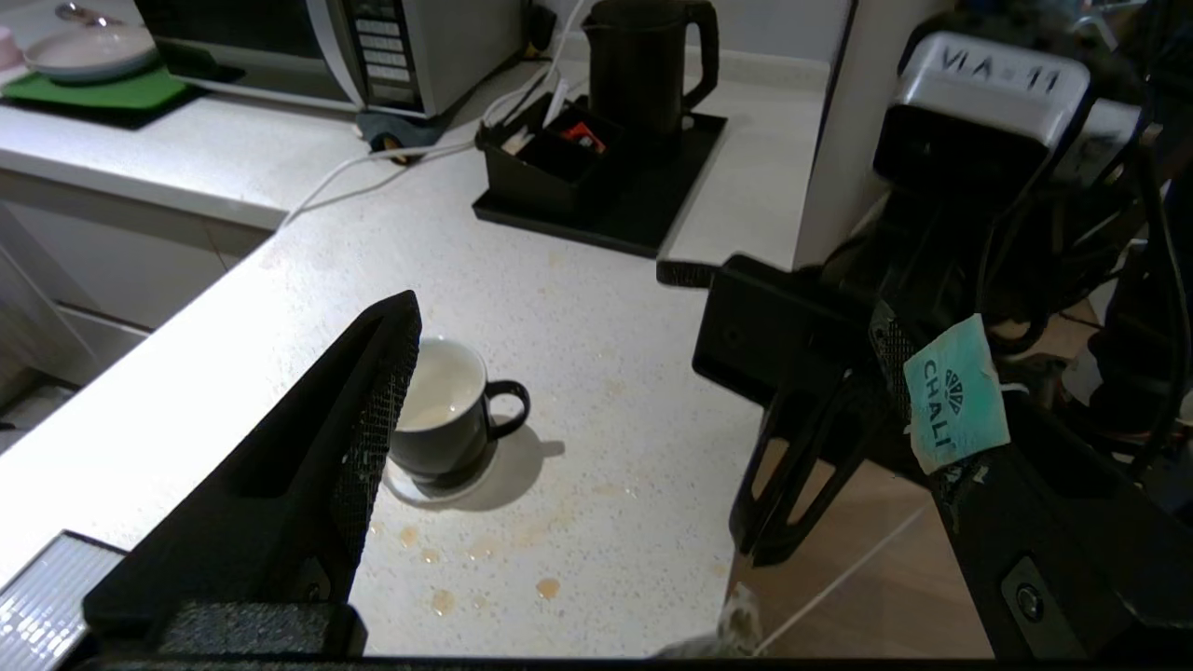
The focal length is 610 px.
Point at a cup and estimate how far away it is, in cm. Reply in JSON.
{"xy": [445, 430], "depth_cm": 42.4}
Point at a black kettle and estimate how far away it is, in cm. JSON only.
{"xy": [636, 29], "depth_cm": 70.9}
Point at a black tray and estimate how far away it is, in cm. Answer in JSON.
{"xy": [627, 225], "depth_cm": 72.4}
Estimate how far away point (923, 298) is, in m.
0.198
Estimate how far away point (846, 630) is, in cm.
119.4
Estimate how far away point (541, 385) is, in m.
0.564
